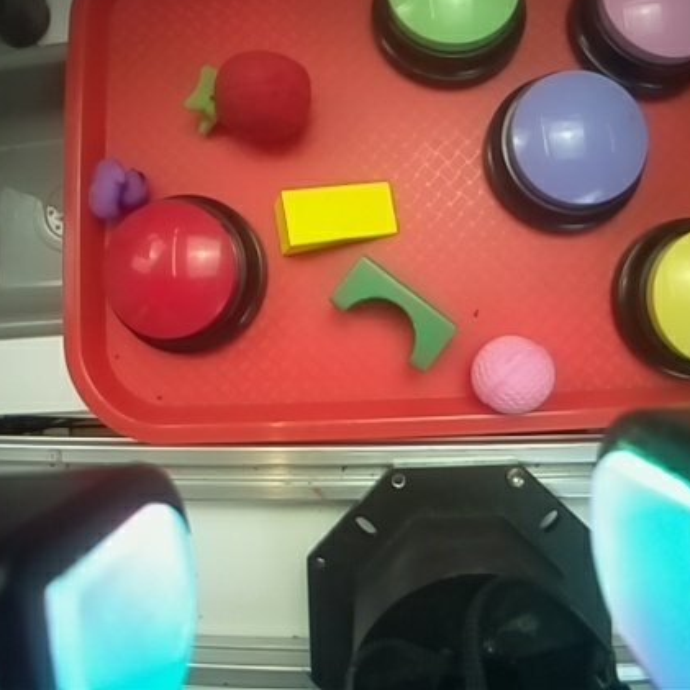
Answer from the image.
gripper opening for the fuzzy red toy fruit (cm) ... 4
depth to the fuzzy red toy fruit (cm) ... 28
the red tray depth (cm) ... 31
